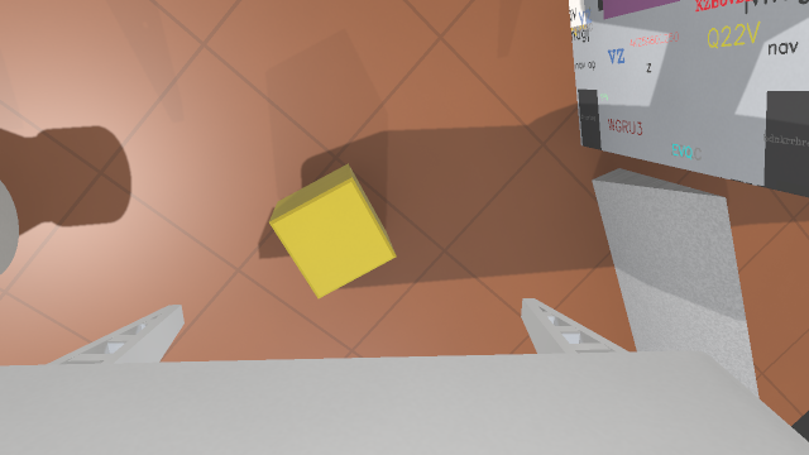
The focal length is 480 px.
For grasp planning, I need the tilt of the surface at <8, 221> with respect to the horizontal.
90 deg
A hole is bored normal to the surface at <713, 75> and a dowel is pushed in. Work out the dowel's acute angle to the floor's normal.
90 deg
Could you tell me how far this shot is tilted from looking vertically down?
19 deg
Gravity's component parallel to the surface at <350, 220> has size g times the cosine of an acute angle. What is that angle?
90 deg
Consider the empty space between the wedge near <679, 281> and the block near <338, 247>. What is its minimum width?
0.079 m
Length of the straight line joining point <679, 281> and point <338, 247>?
0.115 m
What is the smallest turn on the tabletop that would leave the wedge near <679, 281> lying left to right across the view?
68 deg
